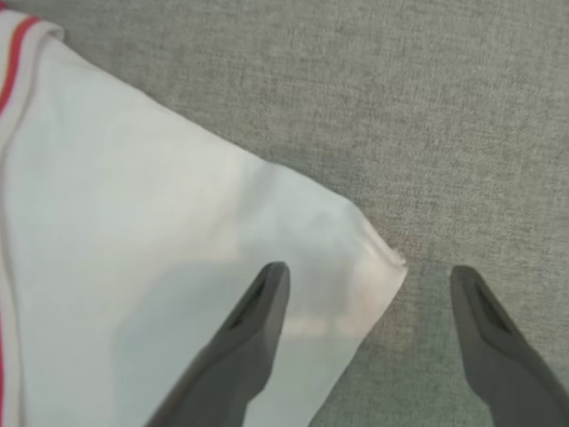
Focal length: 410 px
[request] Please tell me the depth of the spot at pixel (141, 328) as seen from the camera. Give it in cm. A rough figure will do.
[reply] ~12 cm
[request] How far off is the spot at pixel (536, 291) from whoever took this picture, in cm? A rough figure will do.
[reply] ~12 cm
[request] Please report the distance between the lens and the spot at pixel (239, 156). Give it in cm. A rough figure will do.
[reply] ~12 cm
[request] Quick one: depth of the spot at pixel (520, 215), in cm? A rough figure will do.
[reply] ~12 cm
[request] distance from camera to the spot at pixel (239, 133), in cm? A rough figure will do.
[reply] ~12 cm
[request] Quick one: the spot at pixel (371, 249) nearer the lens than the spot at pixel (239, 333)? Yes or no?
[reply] no
